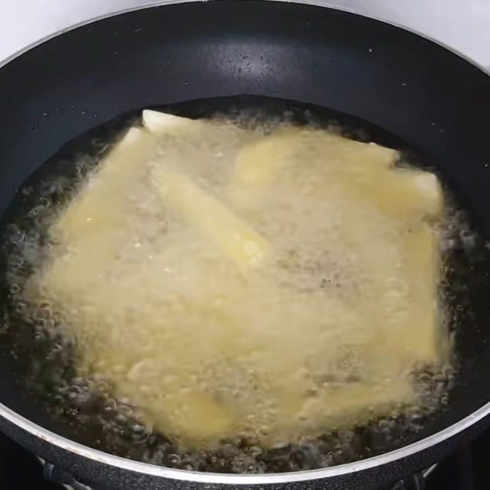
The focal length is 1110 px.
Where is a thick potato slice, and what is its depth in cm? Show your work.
Pixel: (211, 217)
Edge pixels: (153, 169), (263, 259)
Size in the image = √((263 - 153)² + (259 - 169)²) = 142 px
Actual size ≈ 6.0 cm
Depth = focal length × actual size / size in the image = 1110 × 6.0 / 142 = 46.9 cm
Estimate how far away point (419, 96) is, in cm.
50.9
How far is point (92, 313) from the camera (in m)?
0.44
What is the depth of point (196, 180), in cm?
48.6
